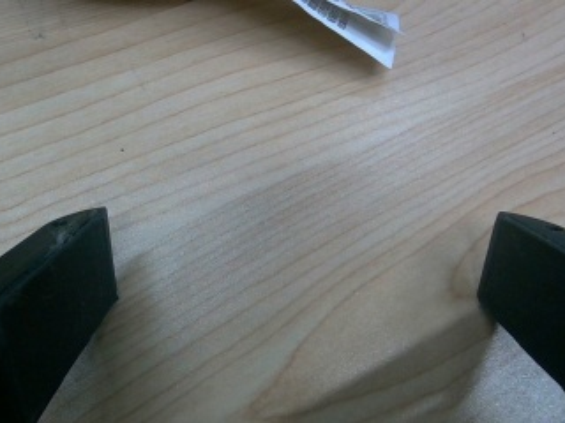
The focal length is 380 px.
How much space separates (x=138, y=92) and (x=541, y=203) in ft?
0.411

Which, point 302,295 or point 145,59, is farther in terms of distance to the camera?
point 145,59

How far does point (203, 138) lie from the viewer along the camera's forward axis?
115mm

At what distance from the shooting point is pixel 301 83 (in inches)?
4.98

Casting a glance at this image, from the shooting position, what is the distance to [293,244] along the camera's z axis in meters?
0.102

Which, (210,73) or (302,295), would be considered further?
(210,73)

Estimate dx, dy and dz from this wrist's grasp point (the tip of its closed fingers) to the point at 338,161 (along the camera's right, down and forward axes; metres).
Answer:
(0.013, -0.022, 0.000)

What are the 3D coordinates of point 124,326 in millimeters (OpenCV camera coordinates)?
(-38, 28, 91)

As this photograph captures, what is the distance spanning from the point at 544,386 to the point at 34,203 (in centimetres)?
13.7

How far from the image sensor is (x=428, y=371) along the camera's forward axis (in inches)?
3.56

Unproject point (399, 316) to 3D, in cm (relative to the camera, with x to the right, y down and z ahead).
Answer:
(2.9, 2.6, 9.5)

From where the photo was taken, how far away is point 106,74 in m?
0.124

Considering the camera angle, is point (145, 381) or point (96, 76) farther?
point (96, 76)

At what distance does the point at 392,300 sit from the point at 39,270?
78 mm

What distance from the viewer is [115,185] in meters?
0.107

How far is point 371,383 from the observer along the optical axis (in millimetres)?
89

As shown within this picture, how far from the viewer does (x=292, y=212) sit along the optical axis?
106 millimetres

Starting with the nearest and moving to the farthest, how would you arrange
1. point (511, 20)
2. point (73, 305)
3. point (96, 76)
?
point (73, 305) < point (96, 76) < point (511, 20)

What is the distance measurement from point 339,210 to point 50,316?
73 millimetres

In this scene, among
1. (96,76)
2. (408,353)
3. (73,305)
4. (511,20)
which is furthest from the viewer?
(511,20)

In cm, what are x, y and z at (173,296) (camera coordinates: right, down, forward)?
(-2.7, 2.1, 9.4)

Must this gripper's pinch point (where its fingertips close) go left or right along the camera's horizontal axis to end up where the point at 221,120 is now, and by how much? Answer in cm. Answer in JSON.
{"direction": "left", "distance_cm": 2.2}

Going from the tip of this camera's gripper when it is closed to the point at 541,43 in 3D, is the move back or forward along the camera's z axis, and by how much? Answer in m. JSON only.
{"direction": "forward", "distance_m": 0.027}

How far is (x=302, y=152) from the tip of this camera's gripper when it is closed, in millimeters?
25

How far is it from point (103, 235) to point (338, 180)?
0.064 meters

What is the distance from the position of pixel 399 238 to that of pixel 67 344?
3.21 inches

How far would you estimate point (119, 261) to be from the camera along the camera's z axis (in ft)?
0.320
